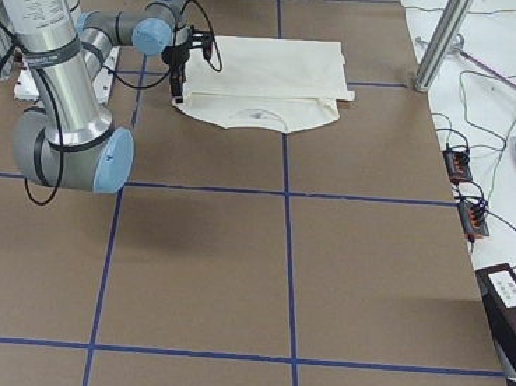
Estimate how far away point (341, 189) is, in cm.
124.7
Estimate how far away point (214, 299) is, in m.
1.080
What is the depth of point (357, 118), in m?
1.388
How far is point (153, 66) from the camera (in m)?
1.502
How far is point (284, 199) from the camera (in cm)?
122.8
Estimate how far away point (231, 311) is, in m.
1.064
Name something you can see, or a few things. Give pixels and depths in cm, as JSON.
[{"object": "small orange-black electronics module", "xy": [456, 162], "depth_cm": 138.4}, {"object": "white-tipped reacher grabber stick", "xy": [499, 76], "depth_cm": 159.0}]
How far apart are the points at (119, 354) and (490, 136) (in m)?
1.213
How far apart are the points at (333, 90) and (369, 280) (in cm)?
58.3
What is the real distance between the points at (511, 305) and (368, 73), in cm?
72.4
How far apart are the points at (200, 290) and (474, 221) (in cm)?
71.9
